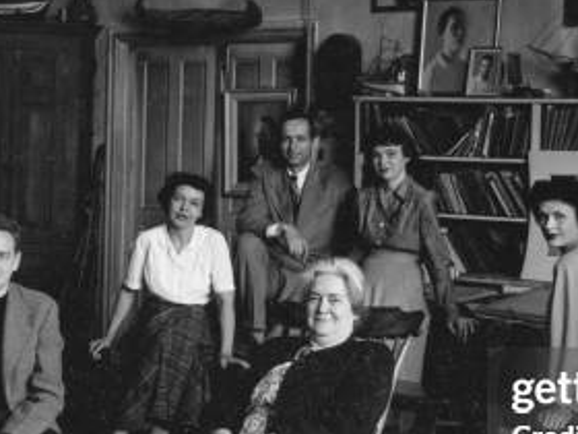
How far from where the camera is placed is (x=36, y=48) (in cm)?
931

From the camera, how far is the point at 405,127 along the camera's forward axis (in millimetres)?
7589

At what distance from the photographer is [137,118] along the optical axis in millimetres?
9545

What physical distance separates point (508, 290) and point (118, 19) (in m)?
3.85

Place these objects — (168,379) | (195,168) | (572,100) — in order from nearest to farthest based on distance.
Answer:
(168,379) < (572,100) < (195,168)

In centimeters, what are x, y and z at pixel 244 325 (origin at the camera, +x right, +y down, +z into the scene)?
(-22, 53, 669)

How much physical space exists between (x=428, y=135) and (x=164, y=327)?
2428mm

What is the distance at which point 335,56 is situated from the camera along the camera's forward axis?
826cm

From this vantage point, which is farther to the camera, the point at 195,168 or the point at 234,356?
the point at 195,168

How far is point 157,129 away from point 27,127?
2.86 feet

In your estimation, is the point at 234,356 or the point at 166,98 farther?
the point at 166,98

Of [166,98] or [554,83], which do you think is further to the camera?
[166,98]

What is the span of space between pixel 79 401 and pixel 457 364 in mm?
2043

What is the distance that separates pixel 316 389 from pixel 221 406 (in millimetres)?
1840

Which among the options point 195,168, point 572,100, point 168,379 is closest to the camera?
point 168,379

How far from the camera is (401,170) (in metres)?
6.42

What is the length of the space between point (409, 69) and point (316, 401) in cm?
413

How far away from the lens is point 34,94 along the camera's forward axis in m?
9.34

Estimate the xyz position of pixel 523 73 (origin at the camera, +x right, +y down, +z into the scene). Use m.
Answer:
(1.30, -0.80, 7.52)

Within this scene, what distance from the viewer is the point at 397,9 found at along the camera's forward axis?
8.02 meters

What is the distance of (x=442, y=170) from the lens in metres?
7.57

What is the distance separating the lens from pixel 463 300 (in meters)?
6.67

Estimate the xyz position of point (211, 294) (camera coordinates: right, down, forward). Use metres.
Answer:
(-0.33, 0.33, 5.87)
